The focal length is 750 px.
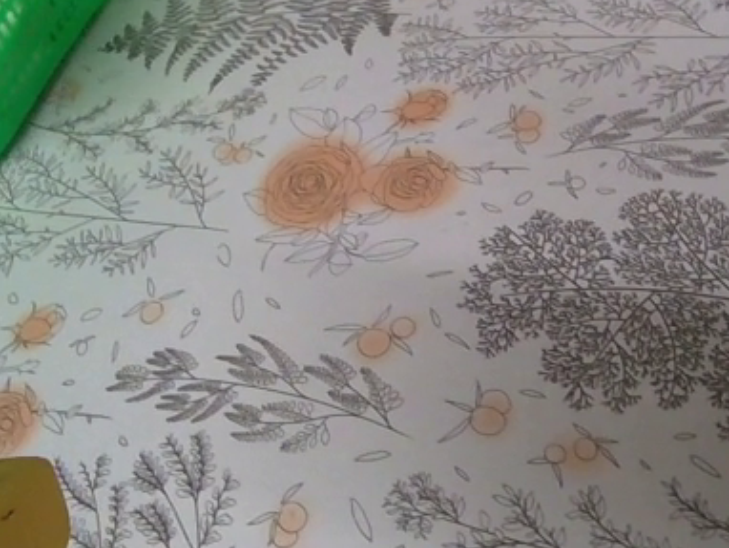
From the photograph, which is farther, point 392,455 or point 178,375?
point 178,375

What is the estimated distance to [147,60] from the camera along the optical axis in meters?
0.370

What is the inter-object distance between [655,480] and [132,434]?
16.9cm

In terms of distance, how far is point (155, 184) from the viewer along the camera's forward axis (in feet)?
1.061

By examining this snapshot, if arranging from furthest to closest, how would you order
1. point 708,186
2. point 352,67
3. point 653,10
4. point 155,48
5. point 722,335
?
point 155,48 > point 352,67 > point 653,10 > point 708,186 > point 722,335

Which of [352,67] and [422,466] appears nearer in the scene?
[422,466]

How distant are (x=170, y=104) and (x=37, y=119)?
0.072 m

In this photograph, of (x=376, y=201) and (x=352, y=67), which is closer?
(x=376, y=201)

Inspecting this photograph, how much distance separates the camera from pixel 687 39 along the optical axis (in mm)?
285

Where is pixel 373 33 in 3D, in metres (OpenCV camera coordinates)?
(0.004, -0.111, 0.337)

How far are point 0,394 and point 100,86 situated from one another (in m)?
0.157

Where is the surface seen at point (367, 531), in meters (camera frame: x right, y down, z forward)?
(0.001, 0.075, 0.226)

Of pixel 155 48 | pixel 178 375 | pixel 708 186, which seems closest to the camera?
pixel 708 186

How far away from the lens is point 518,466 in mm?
223

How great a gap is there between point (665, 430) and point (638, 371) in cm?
1.9

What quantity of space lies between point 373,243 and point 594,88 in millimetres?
108

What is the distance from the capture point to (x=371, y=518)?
228mm

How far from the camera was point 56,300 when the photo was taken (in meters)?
0.305

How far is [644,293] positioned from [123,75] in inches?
10.56

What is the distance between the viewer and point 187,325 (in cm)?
28.1

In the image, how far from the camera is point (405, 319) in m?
0.258

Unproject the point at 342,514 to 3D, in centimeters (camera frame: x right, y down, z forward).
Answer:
(-0.6, 7.1, 23.0)

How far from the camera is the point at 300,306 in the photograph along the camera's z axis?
10.70 inches
